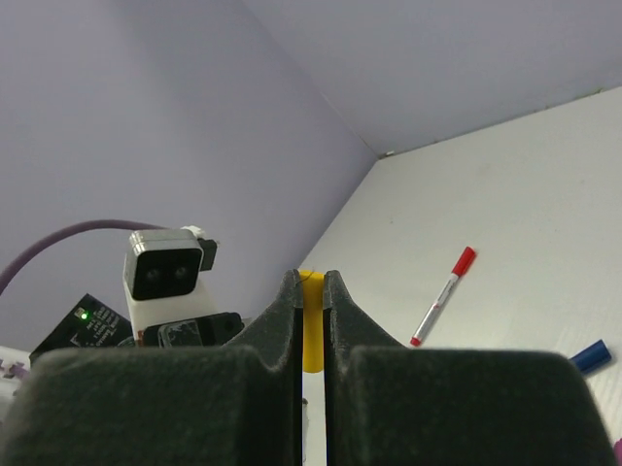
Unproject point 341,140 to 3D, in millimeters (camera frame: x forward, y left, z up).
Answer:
(945, -60, 242)

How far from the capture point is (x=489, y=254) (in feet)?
1.49

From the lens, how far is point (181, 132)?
771mm

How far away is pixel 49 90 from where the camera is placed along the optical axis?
667 millimetres

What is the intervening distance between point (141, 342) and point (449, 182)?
1.792 ft

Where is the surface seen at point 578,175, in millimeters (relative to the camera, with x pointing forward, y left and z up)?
(437, -303, 73)

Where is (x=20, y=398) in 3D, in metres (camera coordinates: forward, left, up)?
(0.033, 0.026, -0.014)

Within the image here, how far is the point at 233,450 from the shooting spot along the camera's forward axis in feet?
0.10

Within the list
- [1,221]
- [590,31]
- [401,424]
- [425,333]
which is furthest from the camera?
[1,221]

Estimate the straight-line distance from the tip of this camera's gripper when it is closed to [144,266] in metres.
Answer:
0.14

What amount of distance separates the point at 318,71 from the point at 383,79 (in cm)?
17.1

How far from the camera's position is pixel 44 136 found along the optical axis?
0.66 meters

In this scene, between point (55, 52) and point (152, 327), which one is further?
point (55, 52)

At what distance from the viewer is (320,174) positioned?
3.007 feet

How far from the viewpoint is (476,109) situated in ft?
2.28

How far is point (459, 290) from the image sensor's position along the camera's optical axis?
0.45 metres

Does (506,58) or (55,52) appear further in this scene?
(55,52)

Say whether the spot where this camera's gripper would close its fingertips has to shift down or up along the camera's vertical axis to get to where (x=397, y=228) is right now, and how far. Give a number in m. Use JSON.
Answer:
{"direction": "up", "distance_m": 0.032}

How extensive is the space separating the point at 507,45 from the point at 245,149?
1.726ft

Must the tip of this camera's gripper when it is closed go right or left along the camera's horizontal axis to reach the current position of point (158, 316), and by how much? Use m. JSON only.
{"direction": "left", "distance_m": 0.103}

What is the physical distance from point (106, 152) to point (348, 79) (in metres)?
0.51

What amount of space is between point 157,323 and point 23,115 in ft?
2.07

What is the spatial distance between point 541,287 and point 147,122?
721mm

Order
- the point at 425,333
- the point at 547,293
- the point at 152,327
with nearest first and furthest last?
the point at 152,327
the point at 547,293
the point at 425,333

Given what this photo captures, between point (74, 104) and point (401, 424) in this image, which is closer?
point (401, 424)

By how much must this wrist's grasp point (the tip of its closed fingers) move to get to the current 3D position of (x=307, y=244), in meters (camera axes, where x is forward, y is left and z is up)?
(0.751, 0.022, 0.002)

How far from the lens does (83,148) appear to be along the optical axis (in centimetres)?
69.2
